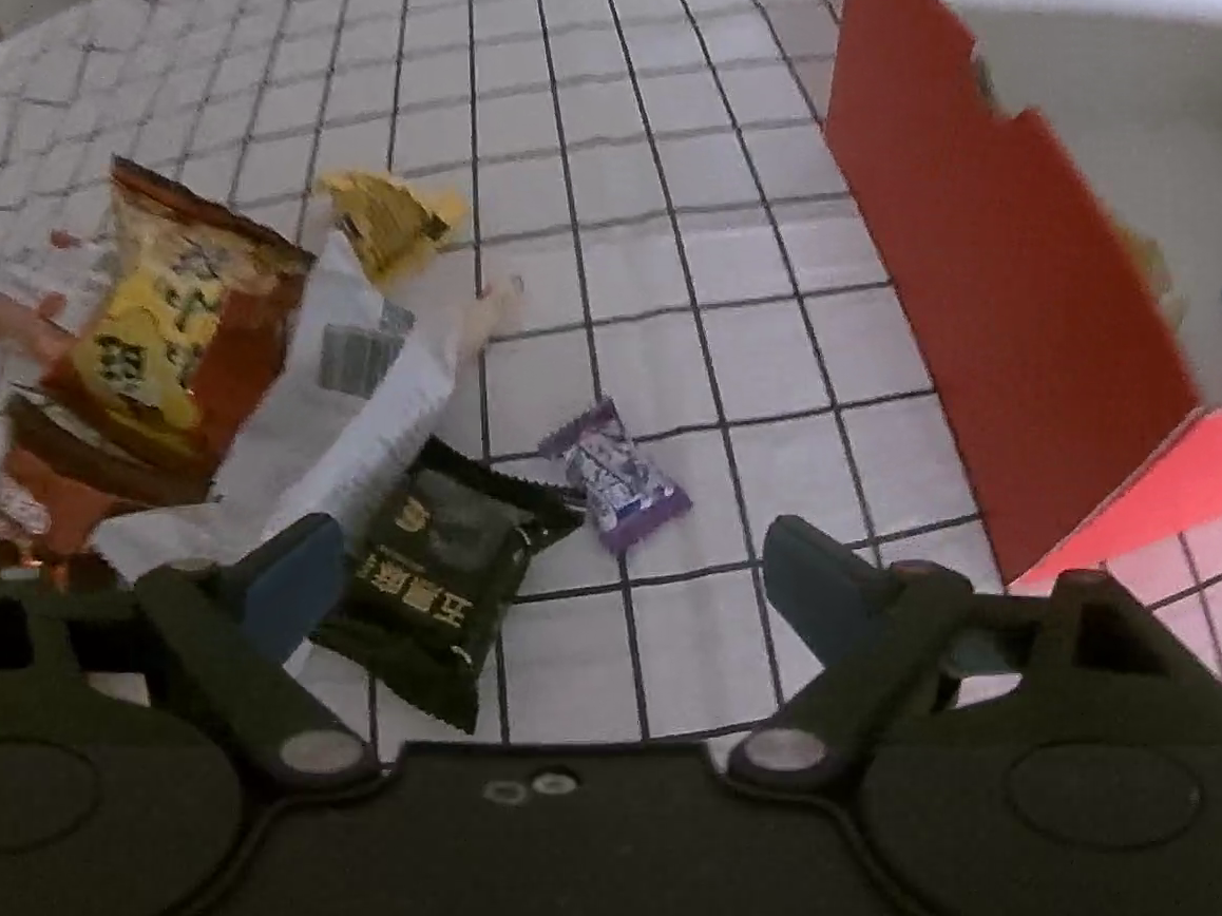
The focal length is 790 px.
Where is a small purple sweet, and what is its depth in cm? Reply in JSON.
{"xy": [613, 474], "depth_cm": 23.1}
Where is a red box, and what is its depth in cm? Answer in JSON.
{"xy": [996, 279], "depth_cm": 19.5}
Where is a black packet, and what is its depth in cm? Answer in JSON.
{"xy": [447, 574], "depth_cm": 19.6}
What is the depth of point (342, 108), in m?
0.365
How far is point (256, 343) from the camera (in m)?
0.240
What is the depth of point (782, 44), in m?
0.360
